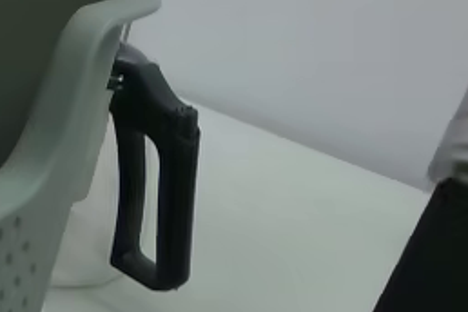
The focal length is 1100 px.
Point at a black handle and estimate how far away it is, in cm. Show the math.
Position in the image: (147, 109)
Opposite edges: (155, 64), (155, 289)
Size in pixels = 289 - 64 = 225 px
Real size ≈ 10.8 cm
Depth = focal length × real size / size in pixels = 1100 × 10.8 / 225 = 52.8 cm
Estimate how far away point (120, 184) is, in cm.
54.1
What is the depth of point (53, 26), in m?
0.32
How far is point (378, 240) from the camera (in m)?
0.75
